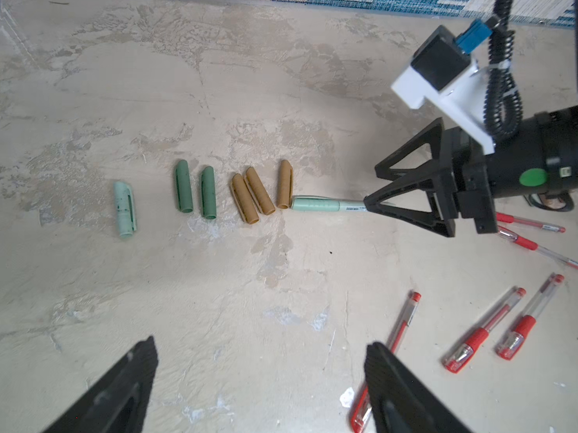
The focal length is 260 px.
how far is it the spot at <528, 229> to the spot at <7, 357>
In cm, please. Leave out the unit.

61

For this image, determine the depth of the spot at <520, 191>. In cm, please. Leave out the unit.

23

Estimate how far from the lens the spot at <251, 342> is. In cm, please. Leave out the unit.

26

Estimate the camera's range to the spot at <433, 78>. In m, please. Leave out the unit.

0.21

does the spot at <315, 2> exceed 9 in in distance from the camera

Yes.

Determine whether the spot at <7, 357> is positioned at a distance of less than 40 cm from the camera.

Yes.

